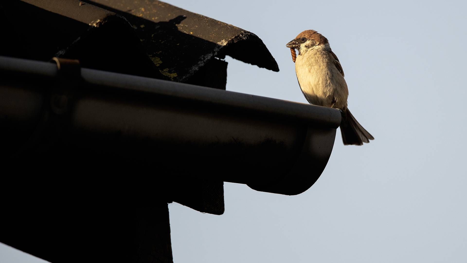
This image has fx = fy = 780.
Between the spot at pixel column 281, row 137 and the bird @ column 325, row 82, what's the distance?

10.4 inches

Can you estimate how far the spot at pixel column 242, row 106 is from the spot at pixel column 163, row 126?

2.1 inches

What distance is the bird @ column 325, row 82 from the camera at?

30.2 inches

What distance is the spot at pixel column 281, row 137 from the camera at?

20.3 inches

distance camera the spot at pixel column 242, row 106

19.6 inches

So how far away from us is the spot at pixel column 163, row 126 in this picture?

19.2 inches

